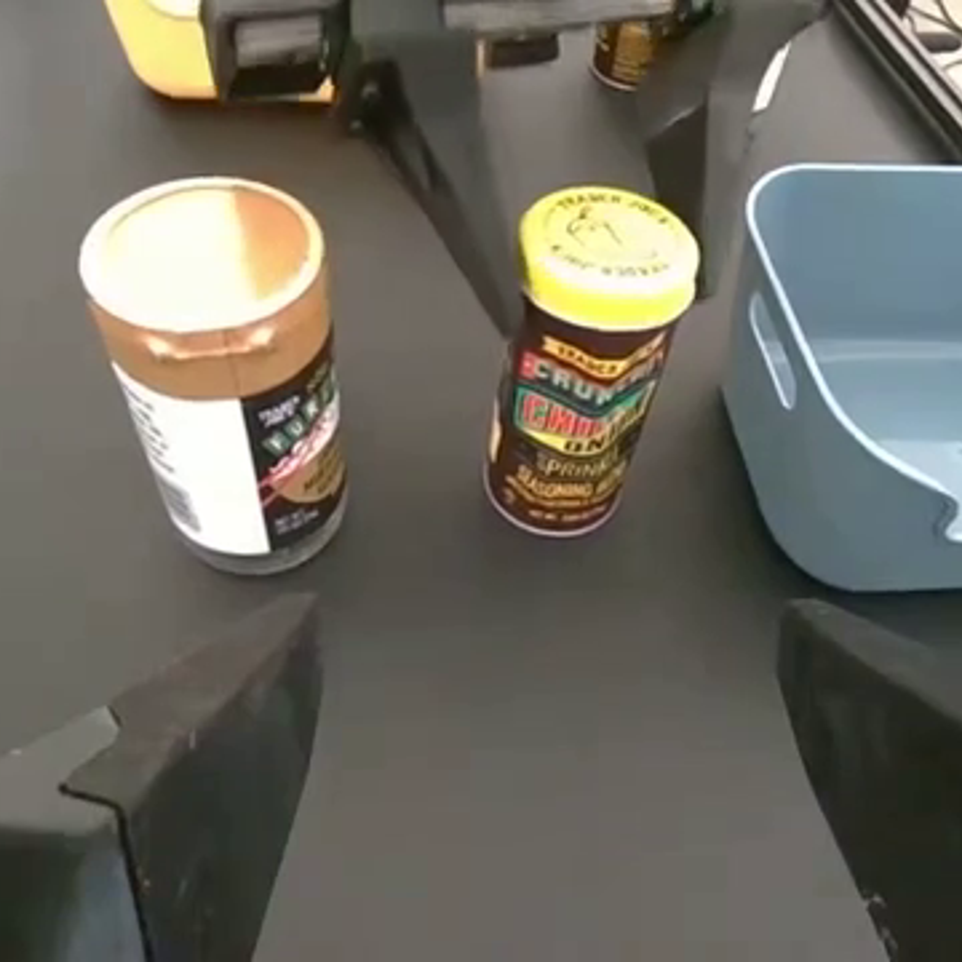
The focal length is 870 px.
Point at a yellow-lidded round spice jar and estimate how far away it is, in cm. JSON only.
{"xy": [605, 241], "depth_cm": 22.7}
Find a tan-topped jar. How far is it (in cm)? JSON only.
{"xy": [199, 257], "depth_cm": 20.8}
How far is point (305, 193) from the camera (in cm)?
40.7
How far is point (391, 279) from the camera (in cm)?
37.5
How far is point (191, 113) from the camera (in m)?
0.439
